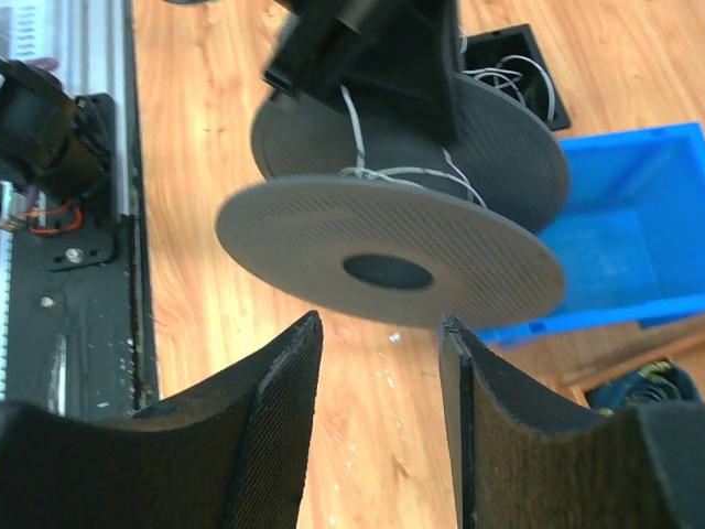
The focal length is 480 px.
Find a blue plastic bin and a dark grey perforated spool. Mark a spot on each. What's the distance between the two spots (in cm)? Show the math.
Blue plastic bin: at (643, 237), depth: about 47.3 cm
Dark grey perforated spool: at (300, 223), depth: about 23.2 cm
Difference in the image plane: about 29.3 cm
Depth difference = 47.3 - 23.2 = 24.1 cm
Straight-line distance = sqrt(difference in the image plane^2 + depth difference^2) = sqrt(29.3^2 + 24.1^2) = 37.9 cm
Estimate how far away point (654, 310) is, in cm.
34.2
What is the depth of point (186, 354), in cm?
44.9
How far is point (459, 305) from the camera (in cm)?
28.7
